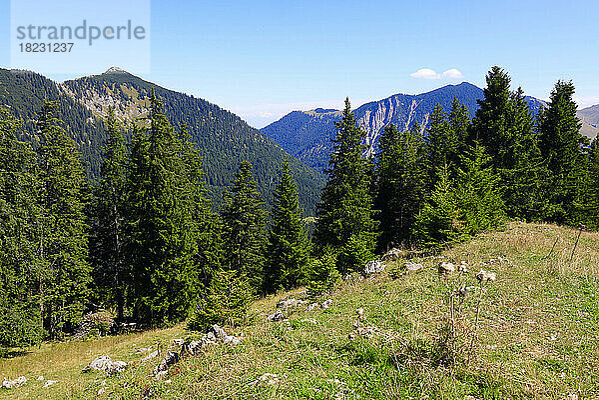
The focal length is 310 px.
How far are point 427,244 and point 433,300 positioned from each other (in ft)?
21.2

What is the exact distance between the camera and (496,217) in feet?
62.3

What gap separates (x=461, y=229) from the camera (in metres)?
15.2

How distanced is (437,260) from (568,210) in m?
23.8

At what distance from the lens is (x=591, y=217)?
2812 centimetres

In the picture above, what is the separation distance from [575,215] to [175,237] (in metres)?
34.1

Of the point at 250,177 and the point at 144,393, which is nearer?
the point at 144,393

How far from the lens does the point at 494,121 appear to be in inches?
1037

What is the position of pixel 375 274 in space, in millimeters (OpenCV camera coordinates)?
(3590, 3496, 14656)

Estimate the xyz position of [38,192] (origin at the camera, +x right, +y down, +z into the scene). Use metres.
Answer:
(-16.95, -0.49, 20.25)

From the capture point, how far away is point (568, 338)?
6.63 metres

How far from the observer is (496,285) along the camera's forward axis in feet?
33.2

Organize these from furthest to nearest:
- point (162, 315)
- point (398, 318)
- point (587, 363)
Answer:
point (162, 315)
point (398, 318)
point (587, 363)

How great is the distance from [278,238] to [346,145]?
10448 mm

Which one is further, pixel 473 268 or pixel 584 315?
pixel 473 268

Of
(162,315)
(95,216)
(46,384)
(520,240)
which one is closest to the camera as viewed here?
(46,384)

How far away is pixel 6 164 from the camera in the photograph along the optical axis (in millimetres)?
17703

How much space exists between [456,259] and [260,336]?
938 centimetres

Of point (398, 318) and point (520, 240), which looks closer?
point (398, 318)

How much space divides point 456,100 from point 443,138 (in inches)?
214

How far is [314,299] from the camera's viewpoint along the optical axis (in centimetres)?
1390

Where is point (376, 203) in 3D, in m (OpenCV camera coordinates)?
(8.21, 0.37, 33.09)

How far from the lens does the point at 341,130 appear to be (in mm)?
27156
